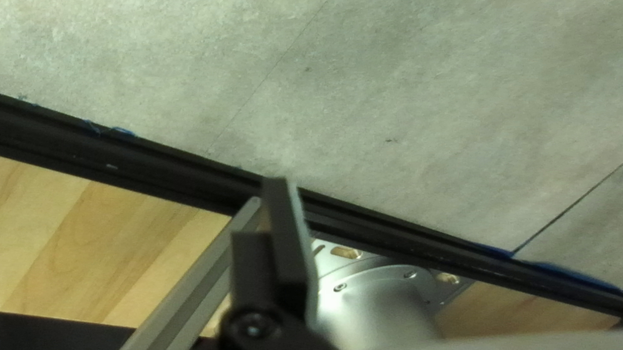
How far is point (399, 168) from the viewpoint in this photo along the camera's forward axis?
16.53 inches

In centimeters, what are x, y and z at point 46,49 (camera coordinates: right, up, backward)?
(-11.1, 5.3, -26.6)

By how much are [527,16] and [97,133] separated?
22.7cm

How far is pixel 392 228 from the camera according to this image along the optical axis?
452mm

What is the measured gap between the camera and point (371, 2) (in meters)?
0.319

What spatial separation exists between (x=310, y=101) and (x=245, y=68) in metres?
0.047

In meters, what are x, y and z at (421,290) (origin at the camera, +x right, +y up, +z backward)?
(0.079, -0.086, -0.514)

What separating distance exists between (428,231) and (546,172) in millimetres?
88

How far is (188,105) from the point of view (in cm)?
31.8

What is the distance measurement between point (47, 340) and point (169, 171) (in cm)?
21.7

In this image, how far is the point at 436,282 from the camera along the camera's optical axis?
1.746ft

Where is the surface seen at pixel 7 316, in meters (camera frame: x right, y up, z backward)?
(-0.197, -0.092, -0.408)

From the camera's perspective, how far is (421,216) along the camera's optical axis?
0.468 metres

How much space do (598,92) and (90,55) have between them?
0.313 m

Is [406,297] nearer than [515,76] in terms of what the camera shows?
No

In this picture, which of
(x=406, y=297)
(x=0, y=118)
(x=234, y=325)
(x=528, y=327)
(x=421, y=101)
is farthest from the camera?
(x=528, y=327)

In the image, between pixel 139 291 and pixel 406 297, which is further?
pixel 406 297

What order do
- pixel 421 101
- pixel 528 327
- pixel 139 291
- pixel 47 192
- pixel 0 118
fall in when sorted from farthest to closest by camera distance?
pixel 528 327 → pixel 139 291 → pixel 421 101 → pixel 47 192 → pixel 0 118

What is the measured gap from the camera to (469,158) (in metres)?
0.440

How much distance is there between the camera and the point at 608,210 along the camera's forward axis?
0.559m

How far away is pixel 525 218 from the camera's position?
1.715 ft

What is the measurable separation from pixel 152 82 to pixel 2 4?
0.249 feet

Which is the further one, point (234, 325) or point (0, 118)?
point (0, 118)
